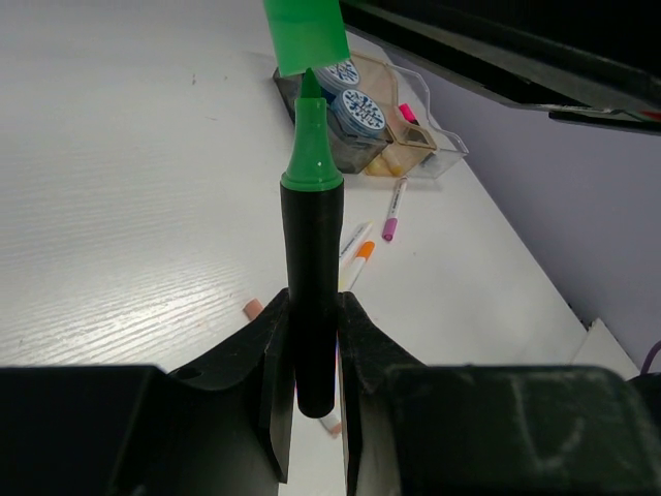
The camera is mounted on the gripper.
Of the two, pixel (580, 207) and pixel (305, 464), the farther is pixel (580, 207).
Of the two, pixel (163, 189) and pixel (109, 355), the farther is pixel (163, 189).
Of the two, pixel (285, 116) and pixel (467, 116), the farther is pixel (467, 116).
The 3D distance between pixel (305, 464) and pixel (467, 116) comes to 0.670 meters.
